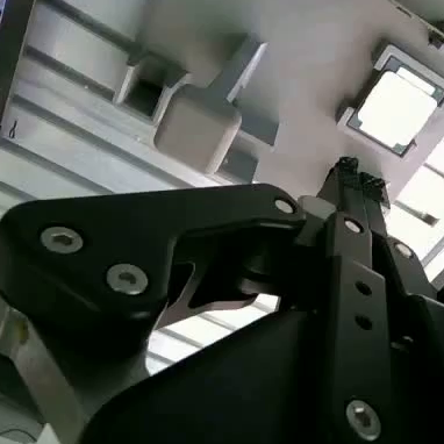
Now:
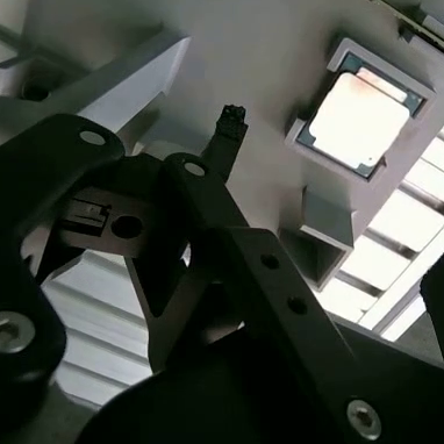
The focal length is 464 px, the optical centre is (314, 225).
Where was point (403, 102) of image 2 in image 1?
[432, 95]
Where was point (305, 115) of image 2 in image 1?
[353, 104]
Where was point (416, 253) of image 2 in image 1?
[436, 220]
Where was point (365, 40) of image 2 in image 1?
[404, 46]
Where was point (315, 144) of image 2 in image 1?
[361, 127]
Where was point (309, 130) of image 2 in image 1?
[358, 116]
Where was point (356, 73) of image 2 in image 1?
[396, 72]
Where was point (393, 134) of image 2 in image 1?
[423, 120]
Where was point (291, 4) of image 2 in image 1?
[347, 18]
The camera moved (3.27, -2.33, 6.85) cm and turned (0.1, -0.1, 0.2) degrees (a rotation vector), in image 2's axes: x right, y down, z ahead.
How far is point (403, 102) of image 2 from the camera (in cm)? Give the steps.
In image 1: (432, 95)
Lens distortion: small
With the camera's turn undone = (432, 95) rotated by (-0.1, 0.1, -0.2) degrees = (432, 95)
Disparity in x = 432 - 403 = 29 px
Pixels from centre = 432 - 314 = 118 px
Depth = (focal length * move right - pixels from centre * move ahead) / disparity = (464 * 3.27 - 118 * 6.85) / 29 = (1517.28 - 808.3) / 29 = 708.98 / 29 = 24.4 cm
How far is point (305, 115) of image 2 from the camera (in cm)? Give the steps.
In image 1: (353, 104)
Lens distortion: small
With the camera's turn undone = (353, 104) rotated by (-0.1, 0.1, -0.2) degrees = (353, 105)
Disparity in x = 353 - 305 = 48 px
Pixels from centre = 353 - 314 = 39 px
Depth = (focal length * move right - pixels from centre * move ahead) / disparity = (464 * 3.27 - 39 * 6.85) / 48 = (1517.28 - 267.15) / 48 = 1250.13 / 48 = 26.0 cm
